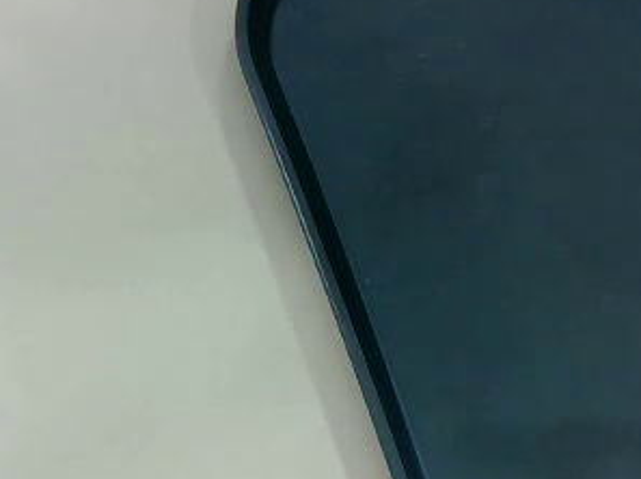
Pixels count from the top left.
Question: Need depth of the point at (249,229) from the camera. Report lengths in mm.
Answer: It's roughly 286 millimeters from the lens.

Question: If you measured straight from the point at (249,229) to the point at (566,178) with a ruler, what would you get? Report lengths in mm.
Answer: approx 132 millimeters

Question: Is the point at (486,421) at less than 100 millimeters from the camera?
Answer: No

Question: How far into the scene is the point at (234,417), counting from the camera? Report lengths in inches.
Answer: 10.7 inches or so.

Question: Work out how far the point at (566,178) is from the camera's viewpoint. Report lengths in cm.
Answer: About 31.1 centimeters from the camera.

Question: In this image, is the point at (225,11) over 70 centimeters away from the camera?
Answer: No

